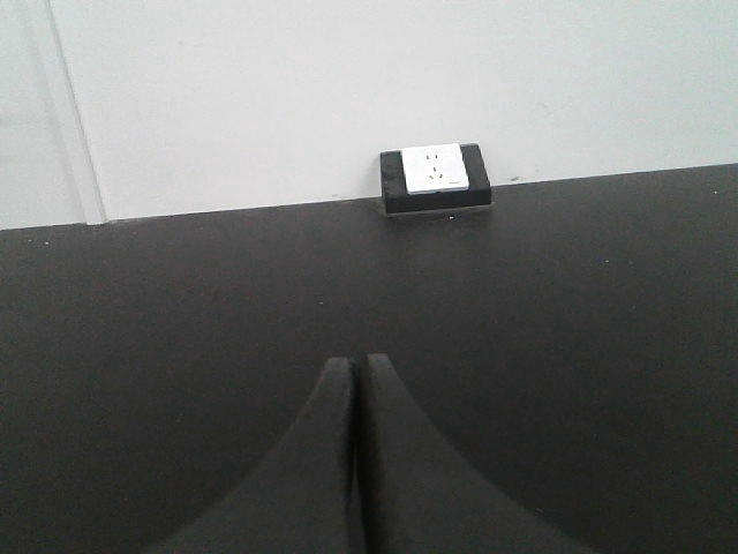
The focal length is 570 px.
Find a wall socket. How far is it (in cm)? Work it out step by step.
Position in the image: (434, 167)
Endpoints: (404, 171), (463, 166)
Size in pixels = sqrt((463 - 404)^2 + (171 - 166)^2) = 59 px
True size ≈ 8.4 cm
Depth = focal length * true size / size in pixels = 570 * 8.4 / 59 = 81.2 cm
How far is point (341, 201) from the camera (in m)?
0.859
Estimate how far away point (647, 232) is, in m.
0.640
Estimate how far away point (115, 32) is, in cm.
76.3
